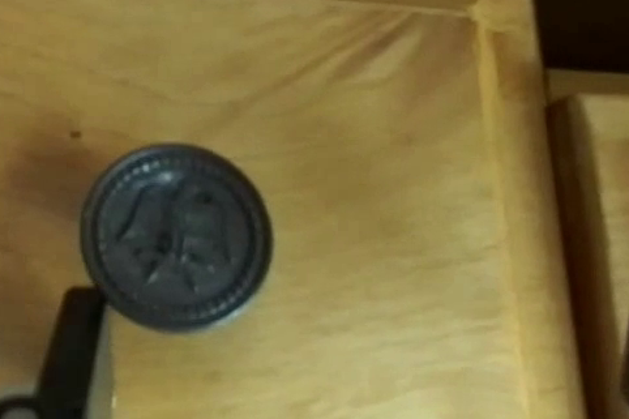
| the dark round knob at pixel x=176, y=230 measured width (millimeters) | 30 |
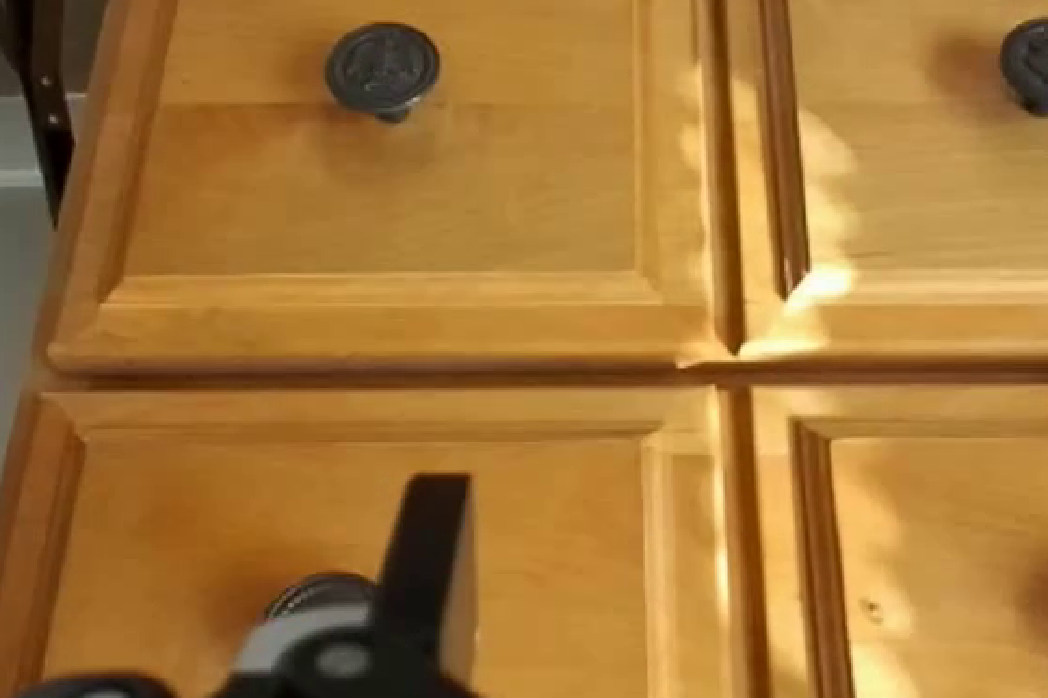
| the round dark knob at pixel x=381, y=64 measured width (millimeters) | 31 |
